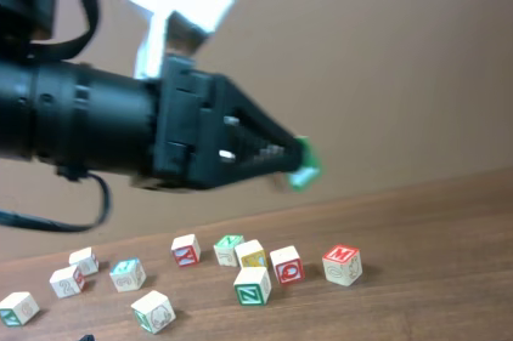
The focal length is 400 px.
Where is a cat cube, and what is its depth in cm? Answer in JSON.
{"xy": [153, 311], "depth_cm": 41.9}
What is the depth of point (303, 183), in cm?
26.6
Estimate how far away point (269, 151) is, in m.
0.268
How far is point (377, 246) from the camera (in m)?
0.485
